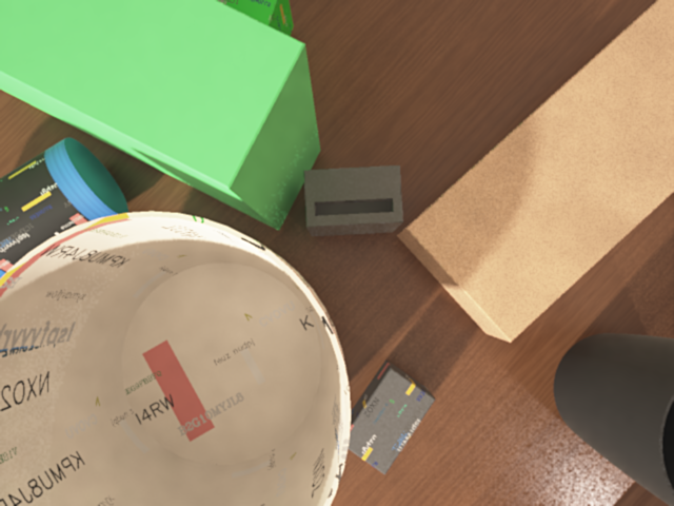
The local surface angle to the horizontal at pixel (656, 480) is 89°.
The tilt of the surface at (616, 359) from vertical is 2°.
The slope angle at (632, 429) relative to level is 90°.
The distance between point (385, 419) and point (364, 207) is 0.142 m.
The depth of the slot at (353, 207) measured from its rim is 0.010 m.
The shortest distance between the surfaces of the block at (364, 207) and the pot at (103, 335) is 0.027 m.
